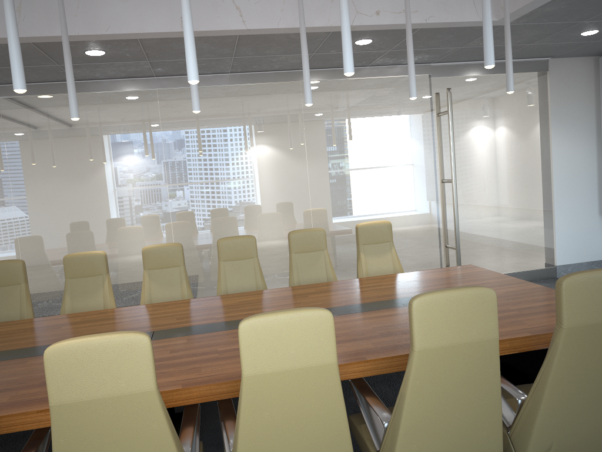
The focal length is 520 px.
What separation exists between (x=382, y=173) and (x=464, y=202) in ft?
4.65

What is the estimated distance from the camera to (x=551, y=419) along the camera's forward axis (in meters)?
2.77

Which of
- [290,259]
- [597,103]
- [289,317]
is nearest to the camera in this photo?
[289,317]

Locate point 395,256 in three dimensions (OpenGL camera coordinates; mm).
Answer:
(1106, -360, -6074)

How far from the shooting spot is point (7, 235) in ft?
22.7

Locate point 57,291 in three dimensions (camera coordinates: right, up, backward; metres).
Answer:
(-3.31, -0.88, -7.10)

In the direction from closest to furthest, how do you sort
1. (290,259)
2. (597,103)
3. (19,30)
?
1. (19,30)
2. (290,259)
3. (597,103)

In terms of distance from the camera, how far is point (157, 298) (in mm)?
5517

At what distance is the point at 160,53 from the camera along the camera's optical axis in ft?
19.3

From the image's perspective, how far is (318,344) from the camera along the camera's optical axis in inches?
92.5

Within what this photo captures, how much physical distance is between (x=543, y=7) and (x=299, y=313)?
473 centimetres

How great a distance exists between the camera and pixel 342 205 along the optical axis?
773cm

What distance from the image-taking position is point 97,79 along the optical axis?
694 centimetres

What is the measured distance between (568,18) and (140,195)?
18.8 feet

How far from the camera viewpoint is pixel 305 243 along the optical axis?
5848 millimetres

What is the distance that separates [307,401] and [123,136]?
566 centimetres

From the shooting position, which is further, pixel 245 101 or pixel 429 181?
pixel 429 181

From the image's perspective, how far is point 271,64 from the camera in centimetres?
692

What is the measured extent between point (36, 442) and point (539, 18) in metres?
6.10

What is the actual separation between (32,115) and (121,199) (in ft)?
5.12

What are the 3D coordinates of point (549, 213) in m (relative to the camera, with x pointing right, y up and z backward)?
(4.00, 0.20, -8.40)

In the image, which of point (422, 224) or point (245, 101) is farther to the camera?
point (422, 224)

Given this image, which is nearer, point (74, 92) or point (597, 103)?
point (74, 92)
